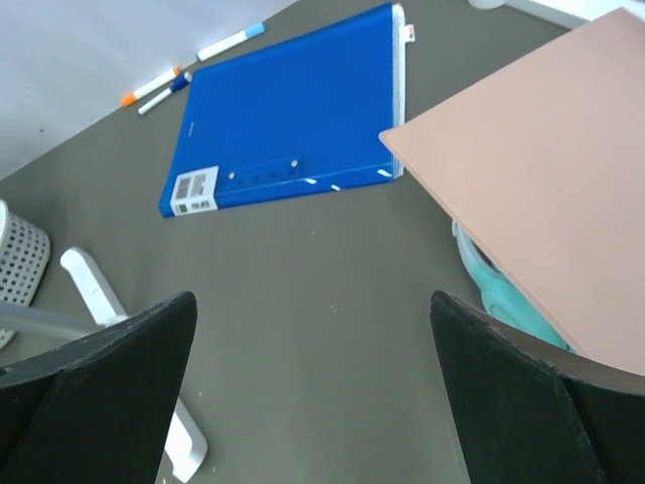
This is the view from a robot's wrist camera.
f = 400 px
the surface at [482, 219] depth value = 9.1 inches
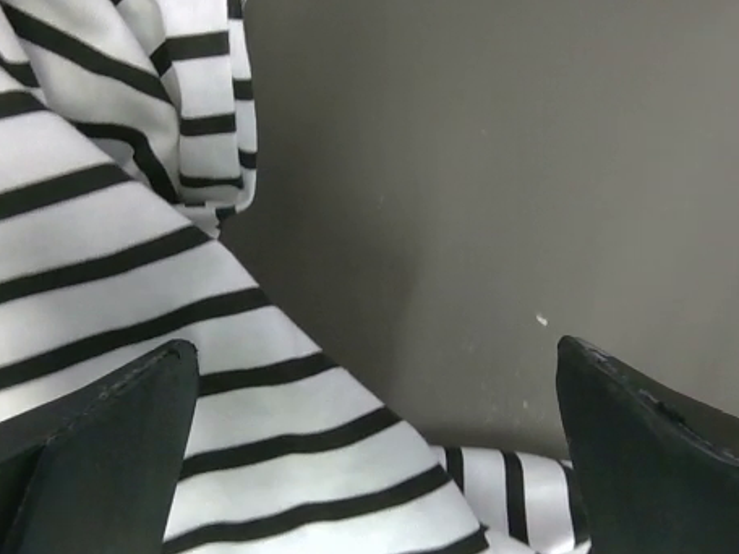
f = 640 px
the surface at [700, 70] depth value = 8.5 inches
